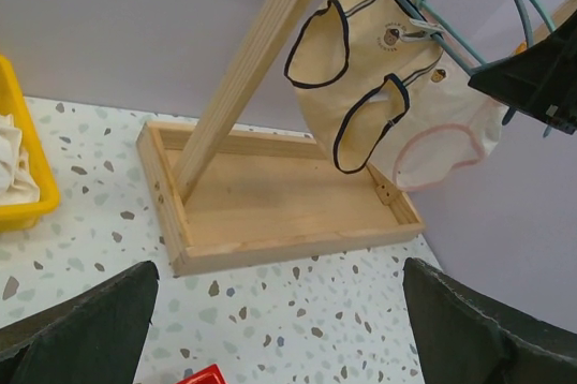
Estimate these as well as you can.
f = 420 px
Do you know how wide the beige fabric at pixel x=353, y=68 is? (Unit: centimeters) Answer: It measures about 20.1 centimeters.
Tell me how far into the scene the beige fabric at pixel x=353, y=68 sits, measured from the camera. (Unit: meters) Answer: Roughly 0.570 meters.
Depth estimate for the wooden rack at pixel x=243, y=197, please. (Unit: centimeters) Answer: Maybe 72.0 centimeters.
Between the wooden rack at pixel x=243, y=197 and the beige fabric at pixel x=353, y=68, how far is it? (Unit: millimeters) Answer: approx 288 millimeters
